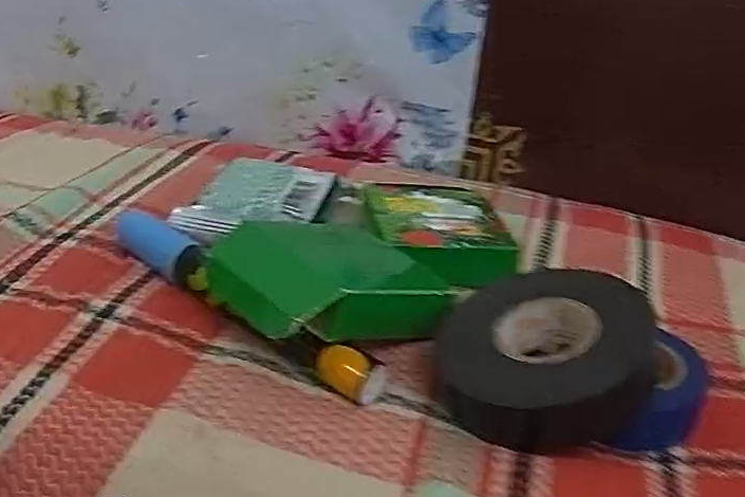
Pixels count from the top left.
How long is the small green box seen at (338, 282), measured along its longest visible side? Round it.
8 cm end to end.
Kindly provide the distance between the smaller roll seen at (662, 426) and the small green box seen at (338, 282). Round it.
About 11 cm, straight-line.
